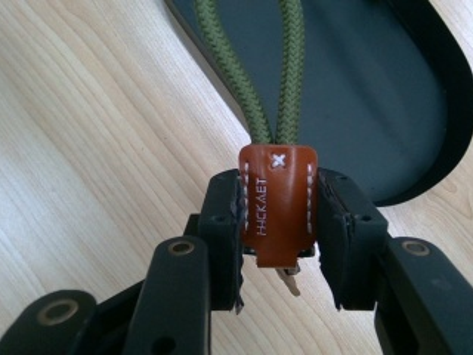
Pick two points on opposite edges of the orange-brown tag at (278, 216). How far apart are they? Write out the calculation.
Real size ~ 3.6 cm
Edge pixels: (278, 145), (278, 266)
Size in pixels = 266 - 145 = 121 px
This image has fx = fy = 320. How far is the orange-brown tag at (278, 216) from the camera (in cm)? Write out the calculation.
Distance from the camera = focal length * real size / size in pixels = 320 * 3.6 / 121 = 9.5 cm
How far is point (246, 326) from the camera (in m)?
0.241
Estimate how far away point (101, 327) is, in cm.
6.0
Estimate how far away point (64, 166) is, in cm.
23.7
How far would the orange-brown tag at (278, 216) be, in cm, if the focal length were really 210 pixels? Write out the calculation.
Distance from the camera = focal length * real size / size in pixels = 210 * 3.6 / 121 = 6.2 cm
